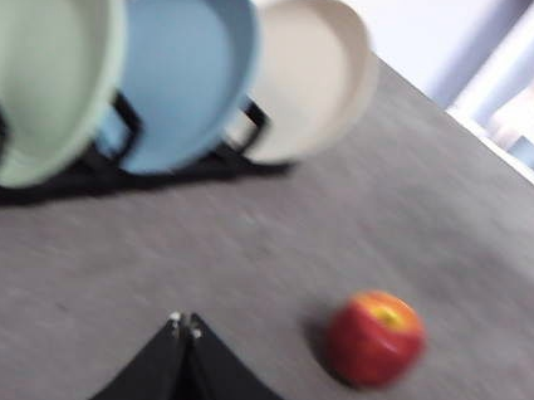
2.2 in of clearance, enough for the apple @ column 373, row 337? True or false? False.
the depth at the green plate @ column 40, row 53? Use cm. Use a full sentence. Relative to the camera, the green plate @ column 40, row 53 sits at a depth of 47.3 cm.
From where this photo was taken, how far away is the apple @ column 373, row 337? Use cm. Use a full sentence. From the lens, the apple @ column 373, row 337 is about 41.8 cm away.
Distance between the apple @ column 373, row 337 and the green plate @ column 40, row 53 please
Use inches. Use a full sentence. The direct distance between the apple @ column 373, row 337 and the green plate @ column 40, row 53 works out to 13.6 in.
